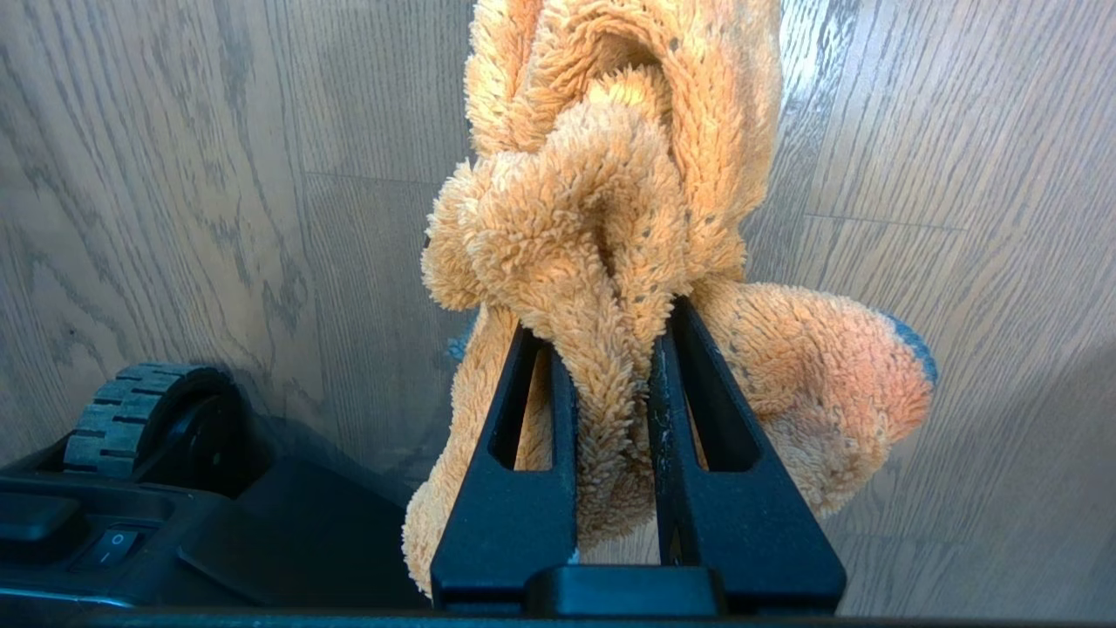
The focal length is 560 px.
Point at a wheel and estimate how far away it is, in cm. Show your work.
Position in the image: (129, 415)
Opposite edges: (110, 381), (159, 440)
Span in the image = sqrt((159 - 110)^2 + (440 - 381)^2) = 77 px
Real span ≈ 5.8 cm
Distance from the camera = focal length * real span / span in the image = 560 * 5.8 / 77 = 42.2 cm
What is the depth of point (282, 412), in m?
0.52
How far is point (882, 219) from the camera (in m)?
0.43
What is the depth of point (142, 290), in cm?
47.4
